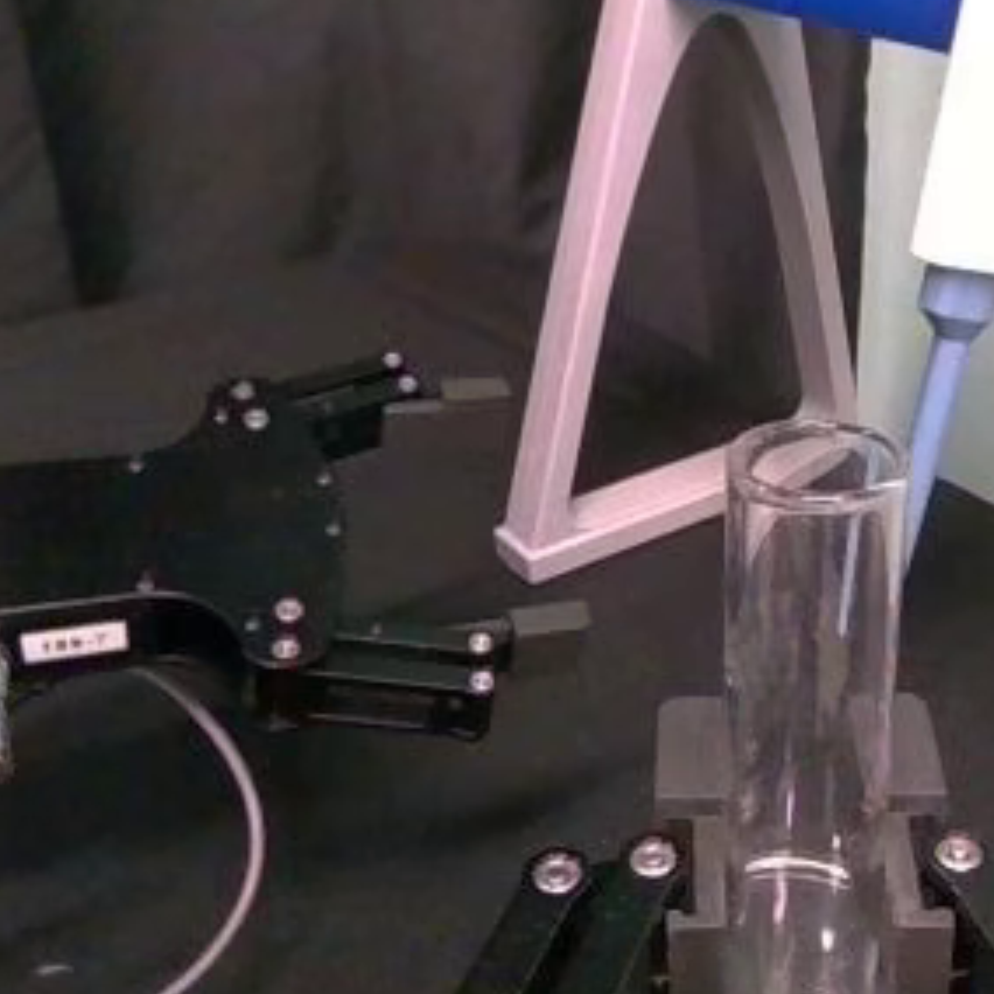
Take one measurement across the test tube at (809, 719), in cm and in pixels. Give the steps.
True size ≈ 1.6 cm
Endpoints: (729, 719), (890, 719)
Size in the image = 890 - 729 = 161 px
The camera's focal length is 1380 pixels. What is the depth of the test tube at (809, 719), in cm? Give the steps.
Distance from the camera = focal length · true size / size in the image = 1380 · 1.6 / 161 = 13.7 cm
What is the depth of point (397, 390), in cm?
36.6
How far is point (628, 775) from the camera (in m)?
0.416
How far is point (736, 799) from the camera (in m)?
0.142
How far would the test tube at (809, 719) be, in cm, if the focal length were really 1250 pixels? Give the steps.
Distance from the camera = focal length · true size / size in the image = 1250 · 1.6 / 161 = 12.4 cm
